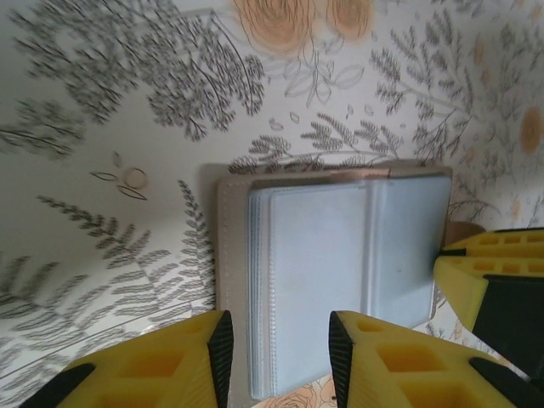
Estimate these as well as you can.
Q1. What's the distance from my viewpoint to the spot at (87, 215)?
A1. 10.8 centimeters.

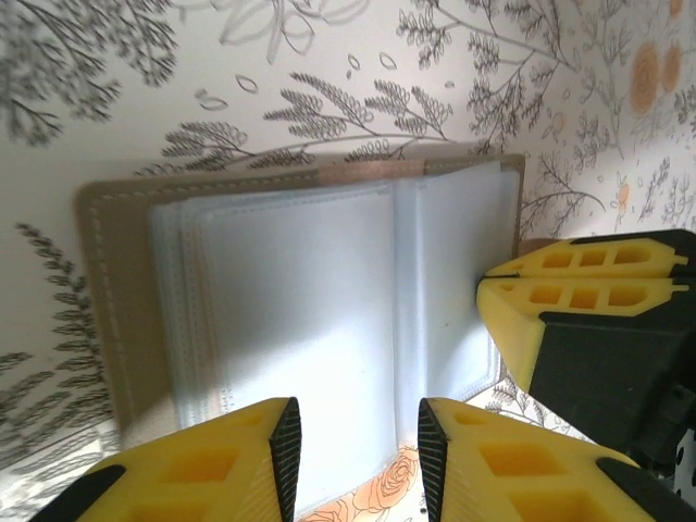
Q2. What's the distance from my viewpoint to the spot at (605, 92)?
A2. 21.7 centimeters.

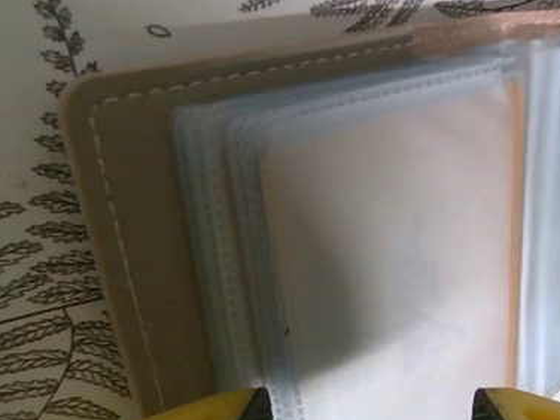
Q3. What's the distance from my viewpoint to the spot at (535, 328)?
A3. 13.7 centimeters.

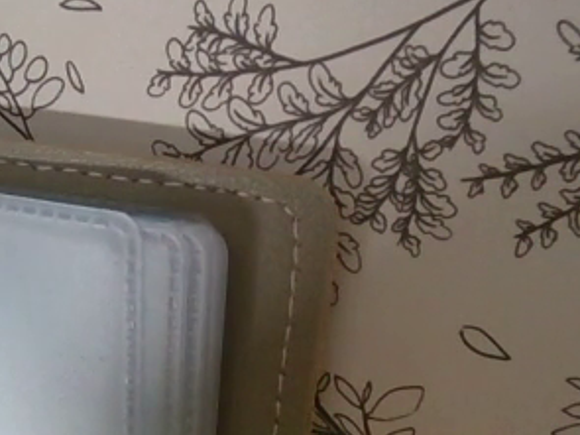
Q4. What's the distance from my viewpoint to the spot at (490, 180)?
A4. 8.2 centimeters.

